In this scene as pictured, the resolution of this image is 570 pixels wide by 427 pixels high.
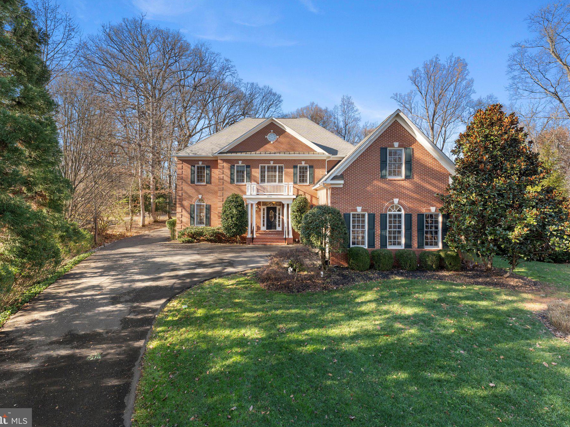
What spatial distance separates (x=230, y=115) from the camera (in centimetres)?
3754

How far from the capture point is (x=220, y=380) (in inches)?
190

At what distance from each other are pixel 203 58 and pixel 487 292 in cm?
3596

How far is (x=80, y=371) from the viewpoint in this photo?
522 centimetres

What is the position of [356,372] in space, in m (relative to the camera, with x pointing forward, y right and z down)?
(4.96, 1.39, 3.08)

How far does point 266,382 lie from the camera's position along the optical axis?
15.6 feet

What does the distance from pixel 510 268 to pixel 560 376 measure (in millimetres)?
6847

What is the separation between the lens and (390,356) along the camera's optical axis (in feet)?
17.8

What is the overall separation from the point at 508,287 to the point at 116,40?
117ft

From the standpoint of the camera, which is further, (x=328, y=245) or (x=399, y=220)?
(x=399, y=220)

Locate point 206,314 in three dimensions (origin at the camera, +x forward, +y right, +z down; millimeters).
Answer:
(7349, -2233, 2859)

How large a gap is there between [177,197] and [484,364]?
21.4 meters

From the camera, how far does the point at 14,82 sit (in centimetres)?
752

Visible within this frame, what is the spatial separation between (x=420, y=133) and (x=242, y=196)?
12.9 metres

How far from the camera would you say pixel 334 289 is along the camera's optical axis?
9408mm

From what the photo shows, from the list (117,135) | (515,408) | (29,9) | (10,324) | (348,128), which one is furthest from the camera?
(348,128)

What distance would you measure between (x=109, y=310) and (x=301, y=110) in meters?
43.2

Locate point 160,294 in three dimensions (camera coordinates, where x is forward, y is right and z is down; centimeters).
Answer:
(893, -431, 279)

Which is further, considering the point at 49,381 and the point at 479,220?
the point at 479,220

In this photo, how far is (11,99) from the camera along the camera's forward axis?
7.67 m

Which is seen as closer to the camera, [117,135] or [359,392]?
[359,392]

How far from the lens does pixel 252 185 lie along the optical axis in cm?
1973

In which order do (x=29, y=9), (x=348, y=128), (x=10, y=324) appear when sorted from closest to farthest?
(x=10, y=324), (x=29, y=9), (x=348, y=128)
